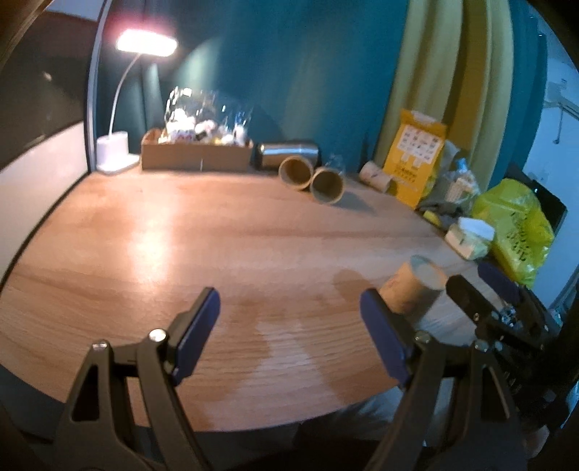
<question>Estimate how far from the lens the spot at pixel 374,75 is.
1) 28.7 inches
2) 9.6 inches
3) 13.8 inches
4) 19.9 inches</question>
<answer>4)</answer>
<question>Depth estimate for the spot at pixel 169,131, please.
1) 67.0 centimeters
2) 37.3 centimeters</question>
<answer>2)</answer>
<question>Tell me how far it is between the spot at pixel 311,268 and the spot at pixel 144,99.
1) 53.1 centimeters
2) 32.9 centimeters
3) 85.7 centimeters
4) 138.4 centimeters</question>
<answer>1)</answer>
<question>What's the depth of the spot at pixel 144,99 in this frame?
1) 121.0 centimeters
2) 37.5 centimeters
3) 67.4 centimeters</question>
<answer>2)</answer>
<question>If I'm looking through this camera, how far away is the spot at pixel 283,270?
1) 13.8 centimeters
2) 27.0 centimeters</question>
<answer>2)</answer>
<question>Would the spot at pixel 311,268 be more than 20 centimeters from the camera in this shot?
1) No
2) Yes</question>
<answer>2)</answer>
